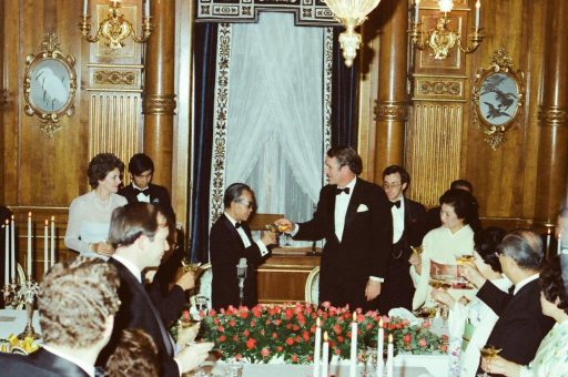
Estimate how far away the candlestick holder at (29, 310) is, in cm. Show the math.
Edge pixels: (28, 279), (28, 337)
Real span ≈ 30.8 cm
Apparent span = 337 − 279 = 58 px
Focal length ≈ 870 px
Distance from the camera = focal length × real span ÷ apparent span = 870 × 30.8 ÷ 58 = 462.0 cm
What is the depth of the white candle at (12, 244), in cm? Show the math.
Edge pixels: (12, 214), (12, 283)
Real span ≈ 38.1 cm
Apparent span = 283 − 214 = 69 px
Distance from the camera = focal length × real span ÷ apparent span = 870 × 38.1 ÷ 69 = 480.4 cm
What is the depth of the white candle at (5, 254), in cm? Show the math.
Edge pixels: (5, 221), (5, 282)
Real span ≈ 33.4 cm
Apparent span = 282 − 221 = 61 px
Distance from the camera = focal length × real span ÷ apparent span = 870 × 33.4 ÷ 61 = 476.4 cm
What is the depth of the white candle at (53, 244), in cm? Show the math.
Edge pixels: (53, 215), (53, 265)
Real span ≈ 27.2 cm
Apparent span = 265 − 215 = 50 px
Distance from the camera = focal length × real span ÷ apparent span = 870 × 27.2 ÷ 50 = 473.3 cm
